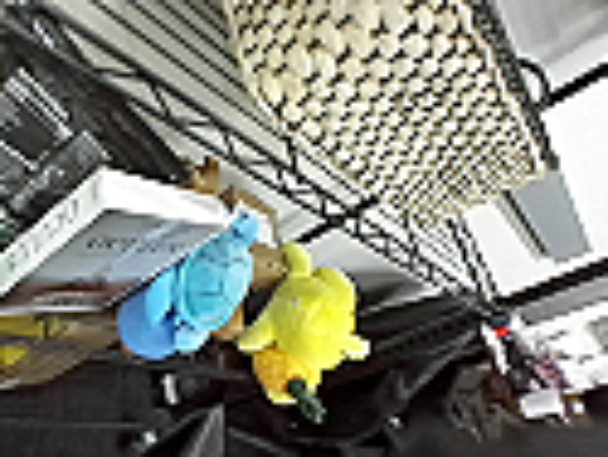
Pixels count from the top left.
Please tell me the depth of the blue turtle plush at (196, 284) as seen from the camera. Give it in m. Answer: 0.602
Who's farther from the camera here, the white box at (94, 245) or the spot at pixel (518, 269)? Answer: spot at pixel (518, 269)
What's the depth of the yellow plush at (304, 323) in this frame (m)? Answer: 0.774
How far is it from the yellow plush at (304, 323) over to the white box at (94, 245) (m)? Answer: 0.424
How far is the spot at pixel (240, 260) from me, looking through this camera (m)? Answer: 0.648
